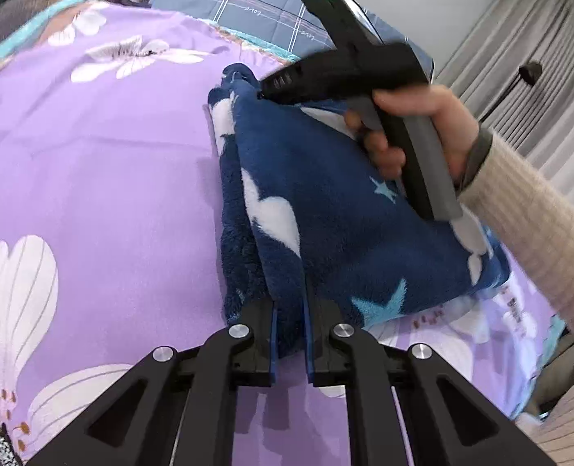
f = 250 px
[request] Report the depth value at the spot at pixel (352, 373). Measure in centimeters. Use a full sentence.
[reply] The camera is separated from the spot at pixel (352, 373) by 6 cm.
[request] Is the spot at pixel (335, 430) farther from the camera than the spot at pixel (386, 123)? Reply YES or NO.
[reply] NO.
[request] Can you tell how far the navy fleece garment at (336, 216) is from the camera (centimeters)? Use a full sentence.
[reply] Seen from the camera, the navy fleece garment at (336, 216) lies at a depth of 13 cm.
